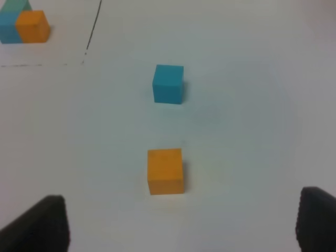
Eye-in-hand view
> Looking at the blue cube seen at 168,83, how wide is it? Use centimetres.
around 4.3 centimetres
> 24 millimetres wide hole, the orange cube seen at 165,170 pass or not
no
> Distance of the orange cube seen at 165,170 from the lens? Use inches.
around 14.3 inches
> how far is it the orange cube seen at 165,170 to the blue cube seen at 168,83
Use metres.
around 0.139 metres
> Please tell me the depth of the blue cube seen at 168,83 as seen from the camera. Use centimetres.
around 44.6 centimetres
